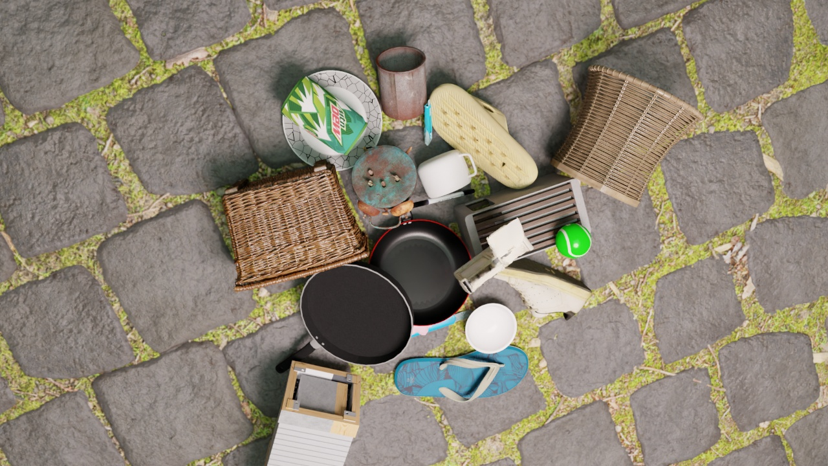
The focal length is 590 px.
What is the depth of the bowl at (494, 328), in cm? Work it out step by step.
Edge pixels: (464, 328), (517, 328)
Physical size across the line of sight ≈ 11.1 cm
Size in pixels = 517 − 464 = 53 px
Depth = focal length × physical size / size in pixels = 590 × 11.1 / 53 = 123.6 cm
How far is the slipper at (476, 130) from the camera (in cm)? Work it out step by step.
Edge pixels: (430, 94), (537, 177)
Physical size across the line of sight ≈ 26.3 cm
Size in pixels = √((537 − 430)² + (177 − 94)²) = 135 px
Depth = focal length × physical size / size in pixels = 590 × 26.3 / 135 = 114.9 cm
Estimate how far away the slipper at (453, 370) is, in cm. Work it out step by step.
Edge pixels: (394, 384), (528, 368)
Physical size across the line of sight ≈ 28.7 cm
Size in pixels = √((528 − 394)² + (384 − 368)²) = 135 px
Depth = focal length × physical size / size in pixels = 590 × 28.7 / 135 = 125.4 cm
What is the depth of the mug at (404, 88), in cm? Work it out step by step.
Edge pixels: (402, 46), (402, 120)
Physical size across the line of sight ≈ 13.8 cm
Size in pixels = 120 − 46 = 74 px
Depth = focal length × physical size / size in pixels = 590 × 13.8 / 74 = 110.0 cm
